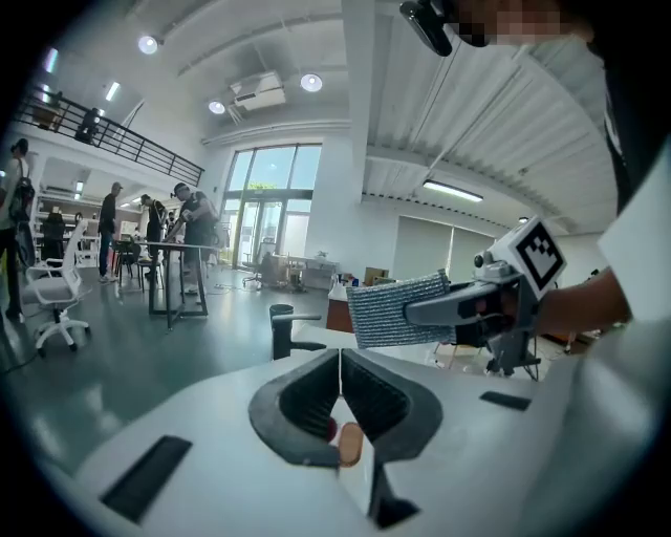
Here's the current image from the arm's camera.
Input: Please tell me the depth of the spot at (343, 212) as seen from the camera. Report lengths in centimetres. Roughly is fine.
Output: I'd estimate 412 centimetres.
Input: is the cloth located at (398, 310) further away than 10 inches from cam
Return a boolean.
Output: false
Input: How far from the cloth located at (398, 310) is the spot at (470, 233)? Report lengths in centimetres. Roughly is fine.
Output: roughly 551 centimetres
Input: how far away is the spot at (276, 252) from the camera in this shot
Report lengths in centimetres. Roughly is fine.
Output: Maybe 442 centimetres.
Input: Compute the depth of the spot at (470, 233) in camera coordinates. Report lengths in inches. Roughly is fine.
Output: About 152 inches from the camera.
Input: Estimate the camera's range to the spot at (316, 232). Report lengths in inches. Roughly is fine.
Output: Around 166 inches.
